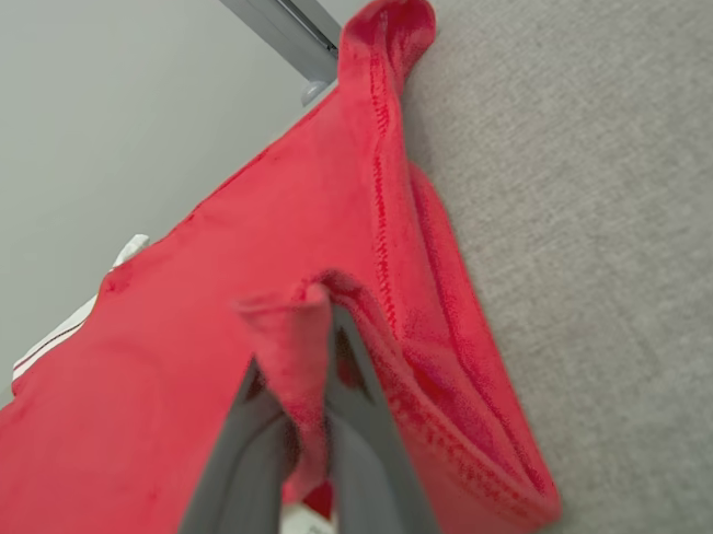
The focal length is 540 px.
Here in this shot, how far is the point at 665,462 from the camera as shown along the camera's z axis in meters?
0.10

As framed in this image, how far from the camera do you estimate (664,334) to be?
0.382 feet

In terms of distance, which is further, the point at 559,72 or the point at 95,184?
the point at 95,184

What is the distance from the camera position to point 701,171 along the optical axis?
12.9 cm

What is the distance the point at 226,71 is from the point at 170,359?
414 mm

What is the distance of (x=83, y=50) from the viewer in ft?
1.73

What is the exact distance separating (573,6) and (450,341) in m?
0.13

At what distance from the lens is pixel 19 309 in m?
0.79

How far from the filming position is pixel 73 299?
79.1 centimetres

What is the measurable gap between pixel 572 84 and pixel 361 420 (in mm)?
136

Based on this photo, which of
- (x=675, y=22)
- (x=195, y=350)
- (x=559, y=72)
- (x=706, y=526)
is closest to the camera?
(x=706, y=526)

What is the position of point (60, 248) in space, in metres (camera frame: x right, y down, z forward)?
(-0.411, -0.026, 0.714)

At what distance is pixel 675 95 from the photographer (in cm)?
14.3

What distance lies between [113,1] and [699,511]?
578mm

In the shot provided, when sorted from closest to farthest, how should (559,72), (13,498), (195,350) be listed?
1. (559,72)
2. (195,350)
3. (13,498)

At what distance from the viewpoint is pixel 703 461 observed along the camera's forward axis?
101mm

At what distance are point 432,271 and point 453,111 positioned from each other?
8.0 cm

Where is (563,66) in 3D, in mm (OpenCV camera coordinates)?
(65, -63, 176)

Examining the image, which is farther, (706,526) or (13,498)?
(13,498)

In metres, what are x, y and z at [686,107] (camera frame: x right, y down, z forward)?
(0.081, -0.040, 0.140)

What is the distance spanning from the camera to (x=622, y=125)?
0.488 feet

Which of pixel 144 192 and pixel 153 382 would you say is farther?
pixel 144 192

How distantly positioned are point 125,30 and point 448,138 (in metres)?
0.46
